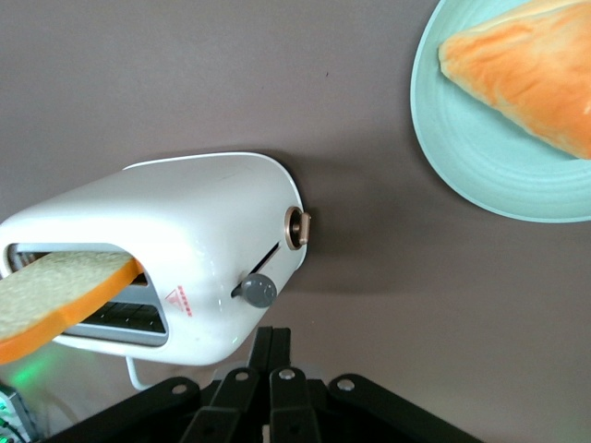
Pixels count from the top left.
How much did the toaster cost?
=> Can't tell from the photo.
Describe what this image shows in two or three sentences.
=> A white toaster sits on a grey-brown surface with a slice of bread, real or imitation, sticking out of its slot. At the upper right is a light turquoise plate holding a golden-brown piece of bread or pastry. Black gripper parts reach in from the bottom edge, and there is a green glow at the lower left.
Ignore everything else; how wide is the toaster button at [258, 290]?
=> Roughly 2.3 centimeters.
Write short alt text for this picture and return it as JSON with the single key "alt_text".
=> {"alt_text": "Overhead view of a white toaster with a bread slice in its slot, a turquoise plate with a baked item, and a black gripper at the bottom edge."}
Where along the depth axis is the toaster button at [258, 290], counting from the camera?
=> Roughly 22.7 centimeters.
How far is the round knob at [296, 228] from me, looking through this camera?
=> Roughly 31.8 centimeters.
